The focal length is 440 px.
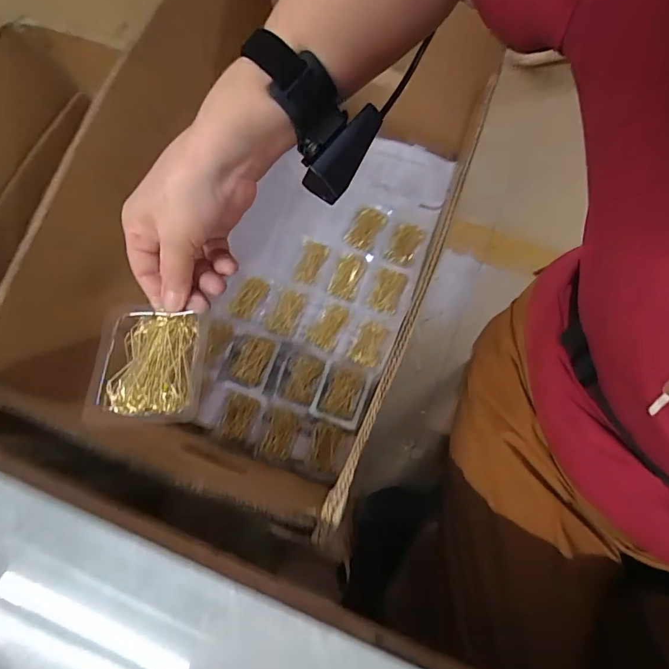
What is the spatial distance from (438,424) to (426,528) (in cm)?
23.9

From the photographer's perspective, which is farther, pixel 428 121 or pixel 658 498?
pixel 428 121

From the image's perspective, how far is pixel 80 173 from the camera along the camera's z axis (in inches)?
19.22

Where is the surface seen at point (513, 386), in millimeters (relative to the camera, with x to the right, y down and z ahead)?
(177, 52, 420)

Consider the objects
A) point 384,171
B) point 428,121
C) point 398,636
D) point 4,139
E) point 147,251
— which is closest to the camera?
point 398,636

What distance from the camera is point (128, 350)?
0.32 metres

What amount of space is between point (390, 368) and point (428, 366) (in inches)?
27.90

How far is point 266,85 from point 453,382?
0.85 metres

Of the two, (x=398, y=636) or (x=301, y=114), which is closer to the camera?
(x=398, y=636)

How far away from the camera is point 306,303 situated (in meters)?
0.71

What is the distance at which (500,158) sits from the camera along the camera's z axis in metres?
1.05

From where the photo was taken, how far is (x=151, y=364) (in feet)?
0.99

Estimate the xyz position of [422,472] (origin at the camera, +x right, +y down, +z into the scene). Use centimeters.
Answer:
(20.2, 31.5, 97.1)

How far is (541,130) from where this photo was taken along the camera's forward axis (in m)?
1.02

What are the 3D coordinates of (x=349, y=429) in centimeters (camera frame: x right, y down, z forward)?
(2.3, 14.3, 64.9)

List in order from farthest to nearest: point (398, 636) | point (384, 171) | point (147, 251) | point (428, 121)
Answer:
1. point (384, 171)
2. point (428, 121)
3. point (147, 251)
4. point (398, 636)

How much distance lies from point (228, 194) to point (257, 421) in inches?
17.55

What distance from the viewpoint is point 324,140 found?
1.014ft

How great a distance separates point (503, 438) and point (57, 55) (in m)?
0.95

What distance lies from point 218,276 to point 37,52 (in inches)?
30.79

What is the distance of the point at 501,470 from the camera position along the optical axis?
0.40m

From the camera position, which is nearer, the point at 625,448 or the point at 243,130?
the point at 243,130

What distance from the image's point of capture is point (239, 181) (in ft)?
0.96
